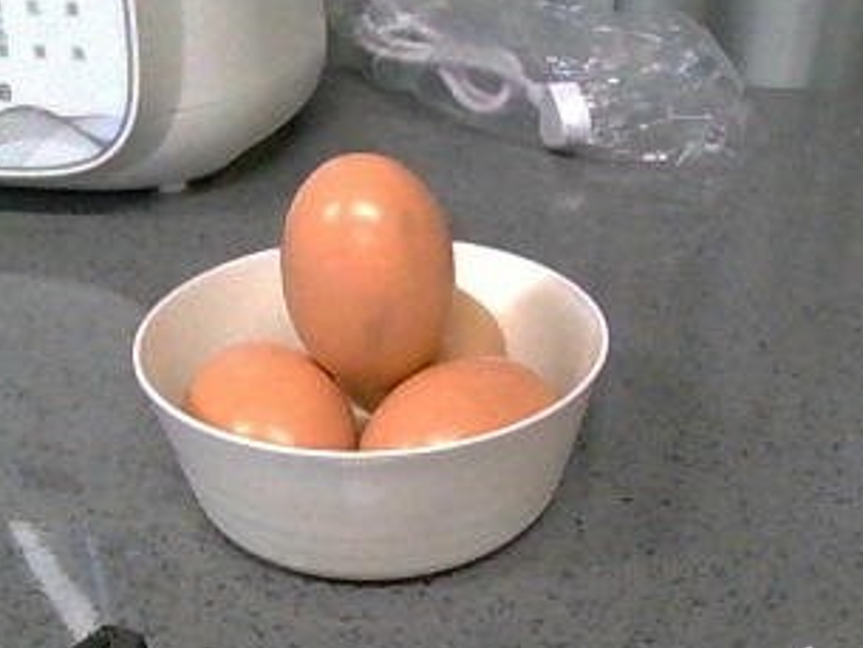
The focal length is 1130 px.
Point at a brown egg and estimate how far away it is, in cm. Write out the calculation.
Location: (261, 389)
Edge pixels: (192, 382), (349, 404)
Span in the image = √((349 − 192)² + (404 − 382)²) = 159 px
Actual span ≈ 3.9 cm
Depth = focal length × actual span / span in the image = 1130 × 3.9 / 159 = 27.7 cm
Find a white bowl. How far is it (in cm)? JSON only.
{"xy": [414, 510], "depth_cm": 25.2}
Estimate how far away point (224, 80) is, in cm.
46.4
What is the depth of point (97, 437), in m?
0.328
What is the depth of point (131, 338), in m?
0.383
